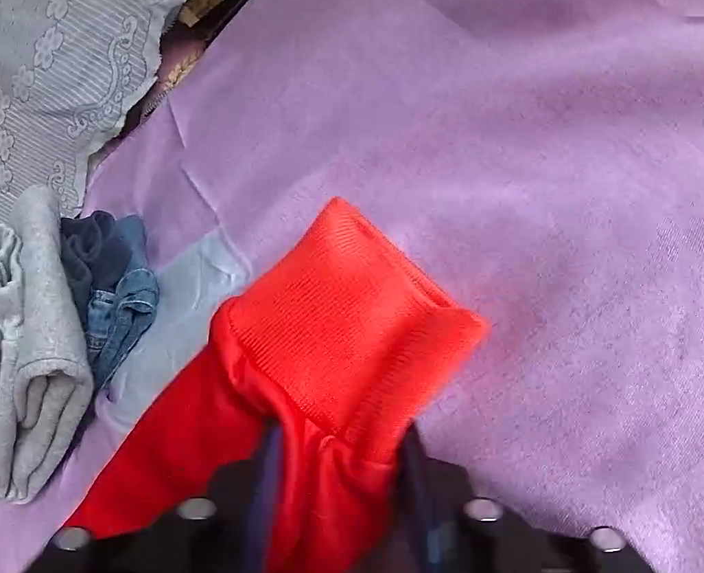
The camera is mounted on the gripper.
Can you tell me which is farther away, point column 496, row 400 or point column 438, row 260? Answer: point column 438, row 260
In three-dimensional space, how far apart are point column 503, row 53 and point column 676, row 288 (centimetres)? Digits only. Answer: 12.2
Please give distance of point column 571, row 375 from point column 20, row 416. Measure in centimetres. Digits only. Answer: 34.6
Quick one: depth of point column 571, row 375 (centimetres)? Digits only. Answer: 9.5
